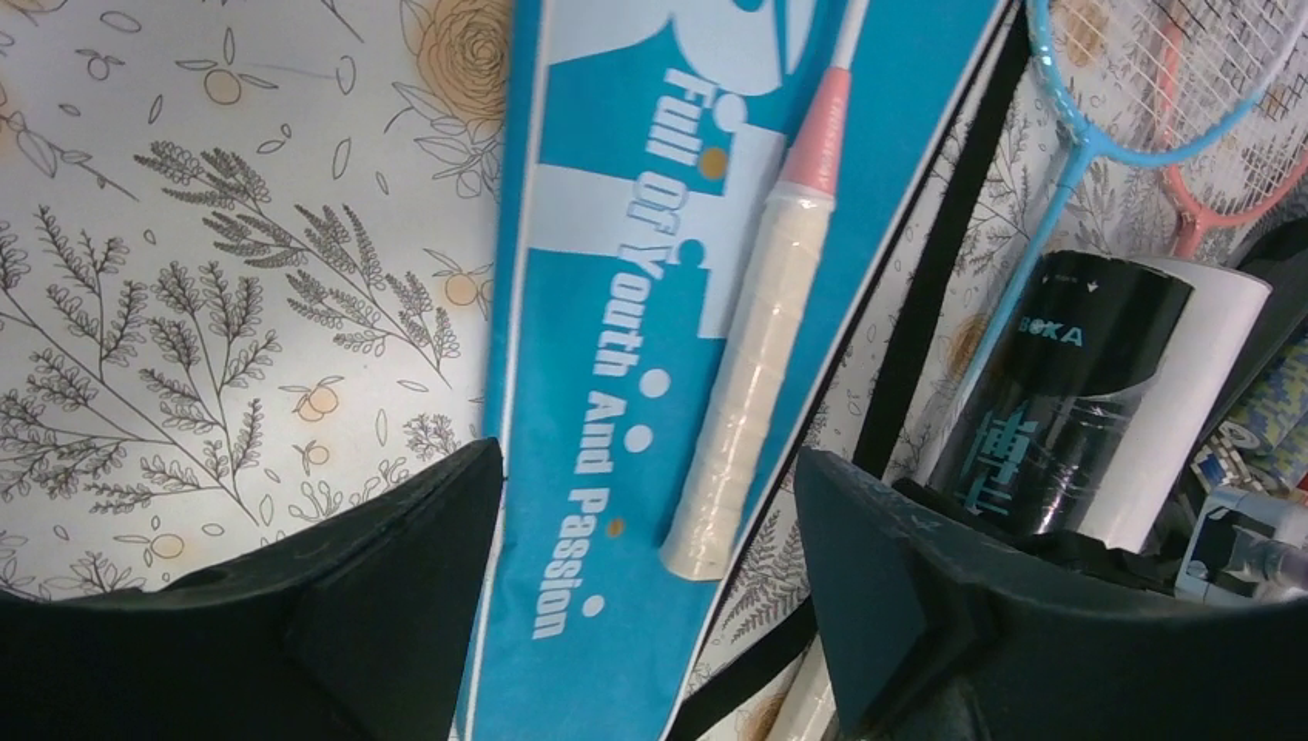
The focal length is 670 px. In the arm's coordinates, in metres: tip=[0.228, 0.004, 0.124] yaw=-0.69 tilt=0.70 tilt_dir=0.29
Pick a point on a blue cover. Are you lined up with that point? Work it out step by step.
Blue cover: at (647, 145)
Where the gripper would land if lowered vertically: (529, 350)
Gap right in the image: about 0.046 m
Gap up in the image: about 0.070 m
Image right, in the arm's axes = (cos(yaw), sin(yaw)) = (cos(-0.69), sin(-0.69)) = (0.771, -0.637)
Image up, in the arm's axes = (-sin(yaw), cos(yaw)) = (0.637, 0.771)
Move = gap right * image right + gap up * image up = 0.046 * (0.771, -0.637) + 0.070 * (0.637, 0.771) = (0.080, 0.025) m
Goal = tip + move = (0.228, 0.004) + (0.080, 0.025) = (0.308, 0.029) m
Distance to move = sqrt(0.080^2 + 0.025^2) = 0.084 m
Lined up (within 0.02 m)? 0.084 >= 0.02, so no
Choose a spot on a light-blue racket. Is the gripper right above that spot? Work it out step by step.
Light-blue racket: at (1174, 62)
Where the gripper would land if lowered vertically: (529, 350)
Gap right in the image: about 0.357 m
Gap up in the image: about 0.118 m
Image right, in the arm's axes = (cos(yaw), sin(yaw)) = (cos(-0.69), sin(-0.69)) = (0.771, -0.637)
Image up, in the arm's axes = (-sin(yaw), cos(yaw)) = (0.637, 0.771)
Move = gap right * image right + gap up * image up = 0.357 * (0.771, -0.637) + 0.118 * (0.637, 0.771) = (0.350, -0.136) m
Goal = tip + move = (0.228, 0.004) + (0.350, -0.136) = (0.578, -0.132) m
Distance to move = sqrt(0.350^2 + (-0.136)^2) = 0.375 m
Lined up (within 0.02 m)? 0.375 >= 0.02, so no
